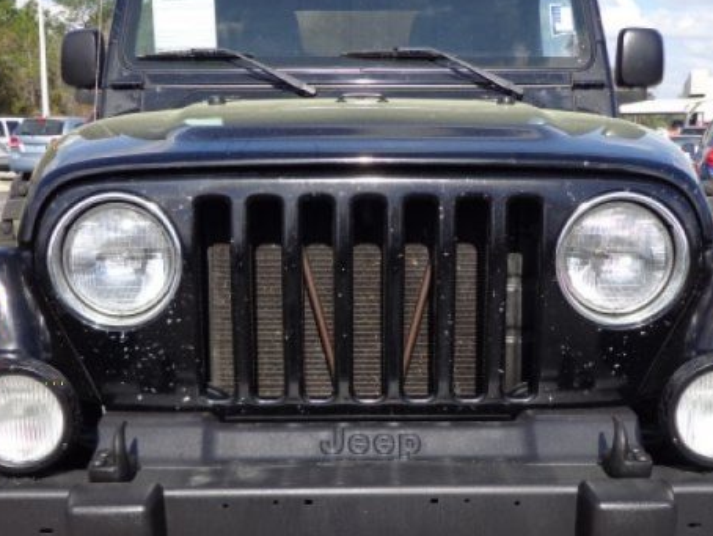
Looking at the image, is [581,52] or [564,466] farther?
[581,52]

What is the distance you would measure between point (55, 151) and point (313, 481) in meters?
1.06

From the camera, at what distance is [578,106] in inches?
120

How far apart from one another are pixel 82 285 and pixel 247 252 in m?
0.34

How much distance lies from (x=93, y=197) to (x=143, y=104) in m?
1.22

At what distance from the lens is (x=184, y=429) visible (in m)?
1.88

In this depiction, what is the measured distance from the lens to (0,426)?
180 centimetres

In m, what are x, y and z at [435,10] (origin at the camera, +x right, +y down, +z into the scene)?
(0.27, -0.87, 3.14)

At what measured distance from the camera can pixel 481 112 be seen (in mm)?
2413

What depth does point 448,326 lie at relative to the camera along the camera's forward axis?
1.90m

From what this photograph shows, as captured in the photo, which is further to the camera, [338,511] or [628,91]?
[628,91]

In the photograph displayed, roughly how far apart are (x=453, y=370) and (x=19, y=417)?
2.90ft

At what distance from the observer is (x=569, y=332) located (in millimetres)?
1907

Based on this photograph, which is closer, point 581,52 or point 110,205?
point 110,205

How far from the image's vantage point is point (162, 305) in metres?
1.87

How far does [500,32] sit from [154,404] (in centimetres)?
185

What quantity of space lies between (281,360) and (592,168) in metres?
0.76

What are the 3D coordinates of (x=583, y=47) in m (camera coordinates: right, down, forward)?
(0.77, -0.75, 3.16)

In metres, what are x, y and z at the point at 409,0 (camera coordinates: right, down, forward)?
(0.18, -0.90, 3.14)

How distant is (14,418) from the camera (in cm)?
180

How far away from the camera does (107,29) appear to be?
3.26 m
